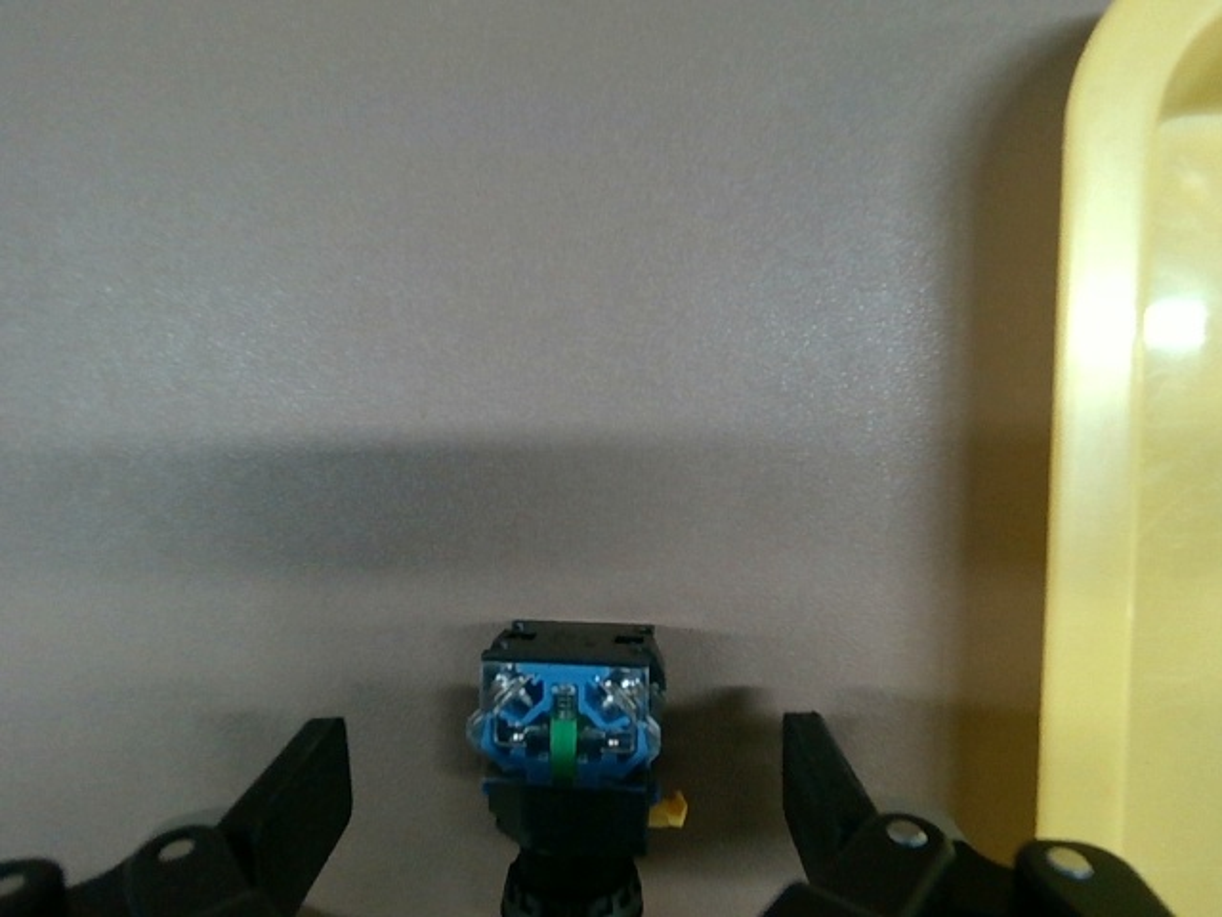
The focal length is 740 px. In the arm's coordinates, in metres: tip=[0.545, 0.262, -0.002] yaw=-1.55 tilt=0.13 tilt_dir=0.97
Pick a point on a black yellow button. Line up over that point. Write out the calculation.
Black yellow button: at (568, 726)
Spot straight below the gripper: (566, 731)
Offset right in the picture ~ 0.005 m
Offset up in the picture ~ 0.012 m
Picture right, in the arm's axes = (cos(yaw), sin(yaw)) = (cos(-1.55), sin(-1.55)) = (0.021, -1.000)
Picture up, in the arm's axes = (-sin(yaw), cos(yaw)) = (1.000, 0.021)
Move = offset right * picture right + offset up * picture up = 0.005 * (0.021, -1.000) + 0.012 * (1.000, 0.021) = (0.012, -0.005) m
New position = tip + move = (0.545, 0.262) + (0.012, -0.005) = (0.557, 0.257) m
Length of the move = sqrt(0.012**2 + (-0.005)**2) = 0.013 m
Lined up before the move (within 0.02 m)? 0.013 < 0.02, so yes
